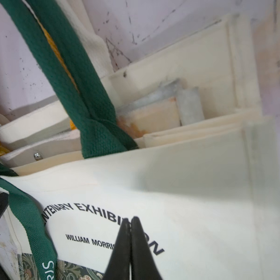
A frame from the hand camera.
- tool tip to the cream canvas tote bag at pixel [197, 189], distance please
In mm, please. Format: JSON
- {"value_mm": 46}
